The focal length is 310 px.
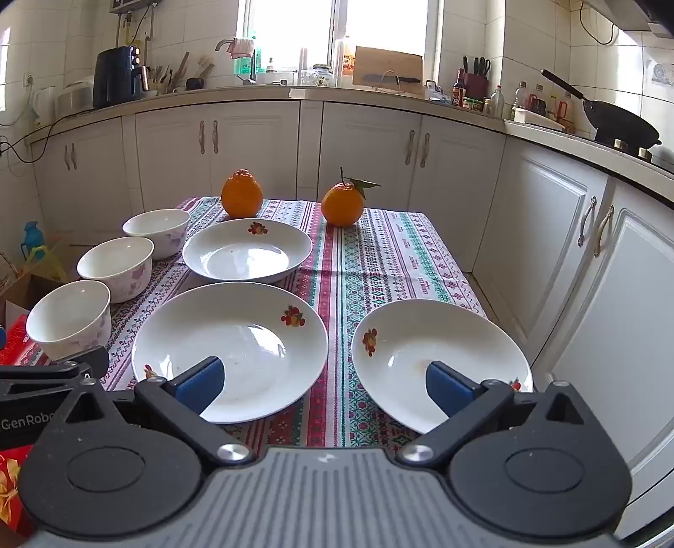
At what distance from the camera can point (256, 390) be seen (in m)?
0.257

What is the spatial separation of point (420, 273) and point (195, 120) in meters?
1.127

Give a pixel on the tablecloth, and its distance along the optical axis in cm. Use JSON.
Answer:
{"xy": [391, 261], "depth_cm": 48.7}

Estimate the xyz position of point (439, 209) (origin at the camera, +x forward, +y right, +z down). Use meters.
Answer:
(1.248, 0.480, -0.339)

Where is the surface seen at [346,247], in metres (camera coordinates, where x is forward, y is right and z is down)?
(0.517, 0.033, -0.070)

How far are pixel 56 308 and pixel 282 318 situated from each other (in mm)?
272

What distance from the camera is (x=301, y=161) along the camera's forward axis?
1.174 metres

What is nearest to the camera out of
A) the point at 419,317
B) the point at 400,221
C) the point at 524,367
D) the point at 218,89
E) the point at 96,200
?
the point at 524,367

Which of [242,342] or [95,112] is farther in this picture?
[95,112]

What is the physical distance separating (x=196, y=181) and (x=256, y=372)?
1202mm

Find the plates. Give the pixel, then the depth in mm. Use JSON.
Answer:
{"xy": [229, 350], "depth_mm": 295}

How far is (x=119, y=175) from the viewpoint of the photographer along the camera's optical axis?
119.5cm

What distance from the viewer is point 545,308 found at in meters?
0.804

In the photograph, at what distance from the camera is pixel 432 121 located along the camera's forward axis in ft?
3.410

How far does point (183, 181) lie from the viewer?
1223 mm

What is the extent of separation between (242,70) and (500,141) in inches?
51.69

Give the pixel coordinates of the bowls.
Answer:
[115,268]

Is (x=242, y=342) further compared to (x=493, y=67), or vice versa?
(x=493, y=67)

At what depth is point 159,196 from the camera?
126.3cm

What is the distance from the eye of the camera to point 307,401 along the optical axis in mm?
258
